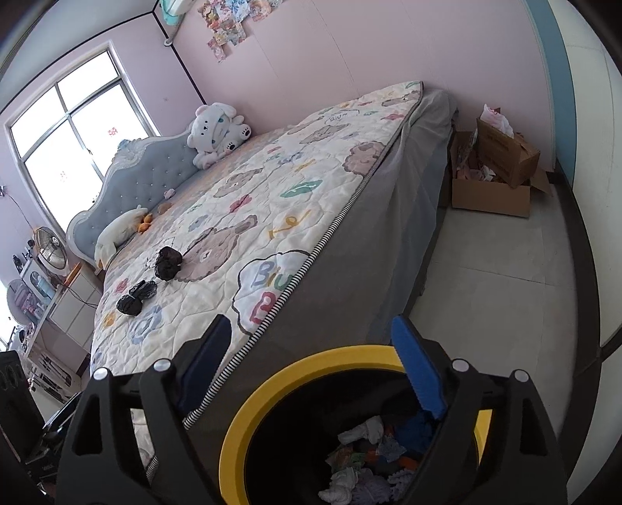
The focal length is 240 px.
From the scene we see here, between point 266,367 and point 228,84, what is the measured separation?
244.8cm

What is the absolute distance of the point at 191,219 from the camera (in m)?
0.782

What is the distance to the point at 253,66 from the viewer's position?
1498mm

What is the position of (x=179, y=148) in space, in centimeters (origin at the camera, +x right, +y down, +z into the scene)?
(-134.9, -105.1, 197.3)

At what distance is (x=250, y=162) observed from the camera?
1114mm

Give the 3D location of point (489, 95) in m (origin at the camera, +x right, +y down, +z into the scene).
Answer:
(0.934, -0.831, 0.789)

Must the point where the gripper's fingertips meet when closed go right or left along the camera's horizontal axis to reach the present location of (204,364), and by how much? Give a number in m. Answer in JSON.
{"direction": "left", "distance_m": 0.047}

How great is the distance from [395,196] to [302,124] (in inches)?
47.17

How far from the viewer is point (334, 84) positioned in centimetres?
132.8

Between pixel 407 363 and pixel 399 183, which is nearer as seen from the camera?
pixel 407 363

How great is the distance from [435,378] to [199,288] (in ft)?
1.324

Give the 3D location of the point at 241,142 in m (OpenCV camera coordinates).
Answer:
(-0.693, -1.074, 2.099)

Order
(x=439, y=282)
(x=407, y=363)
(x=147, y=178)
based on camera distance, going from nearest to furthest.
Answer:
(x=407, y=363) < (x=439, y=282) < (x=147, y=178)

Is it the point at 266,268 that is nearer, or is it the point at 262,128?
the point at 266,268

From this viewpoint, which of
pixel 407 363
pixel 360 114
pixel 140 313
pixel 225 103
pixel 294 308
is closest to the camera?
pixel 407 363

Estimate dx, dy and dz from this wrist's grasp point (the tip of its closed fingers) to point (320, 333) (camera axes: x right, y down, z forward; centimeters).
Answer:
(1.0, 8.9, 22.6)

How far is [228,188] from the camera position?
871mm

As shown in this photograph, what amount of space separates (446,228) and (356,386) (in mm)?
989

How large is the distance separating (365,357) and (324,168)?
461 mm

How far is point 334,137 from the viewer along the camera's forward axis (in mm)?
803

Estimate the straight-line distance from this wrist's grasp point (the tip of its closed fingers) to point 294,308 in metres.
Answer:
0.198

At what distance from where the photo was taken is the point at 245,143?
2.058 meters

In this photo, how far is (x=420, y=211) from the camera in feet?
2.016

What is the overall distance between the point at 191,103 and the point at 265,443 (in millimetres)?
2950

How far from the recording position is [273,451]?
22.3 cm

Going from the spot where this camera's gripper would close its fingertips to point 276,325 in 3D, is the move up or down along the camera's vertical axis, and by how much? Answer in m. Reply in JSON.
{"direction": "down", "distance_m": 0.060}
